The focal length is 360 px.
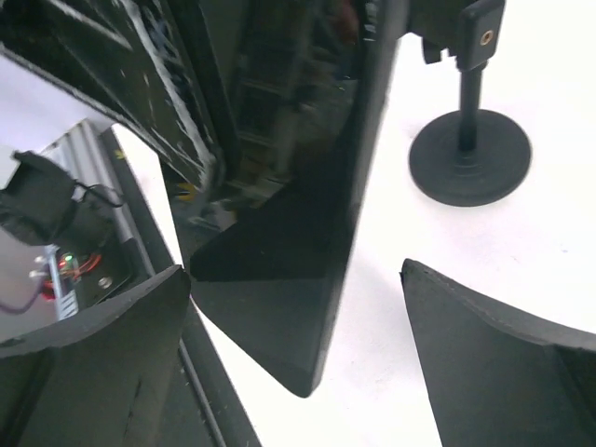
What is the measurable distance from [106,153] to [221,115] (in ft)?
2.045

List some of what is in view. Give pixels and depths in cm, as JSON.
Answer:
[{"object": "phone stand", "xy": [469, 150], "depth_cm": 35.1}]

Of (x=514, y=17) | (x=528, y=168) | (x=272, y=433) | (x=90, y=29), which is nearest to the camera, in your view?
(x=90, y=29)

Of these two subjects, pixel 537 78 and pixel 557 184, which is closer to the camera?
pixel 557 184

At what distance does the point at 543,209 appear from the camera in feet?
1.042

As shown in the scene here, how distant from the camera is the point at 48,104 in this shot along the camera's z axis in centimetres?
63.8

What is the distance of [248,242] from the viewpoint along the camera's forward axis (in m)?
0.110

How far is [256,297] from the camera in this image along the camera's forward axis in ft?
0.390

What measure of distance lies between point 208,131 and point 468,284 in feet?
0.939

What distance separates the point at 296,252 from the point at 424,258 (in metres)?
0.263

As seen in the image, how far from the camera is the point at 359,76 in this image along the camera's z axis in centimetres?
6.9

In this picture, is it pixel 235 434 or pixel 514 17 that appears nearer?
pixel 235 434

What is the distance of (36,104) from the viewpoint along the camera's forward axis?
24.72 inches

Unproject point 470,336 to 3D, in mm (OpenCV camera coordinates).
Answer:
(43, 27, 91)

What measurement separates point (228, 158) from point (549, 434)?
0.296 ft

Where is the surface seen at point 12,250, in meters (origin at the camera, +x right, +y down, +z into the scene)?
(-0.455, 0.036, 0.571)

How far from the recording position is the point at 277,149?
0.089 m

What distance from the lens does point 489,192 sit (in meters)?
0.334
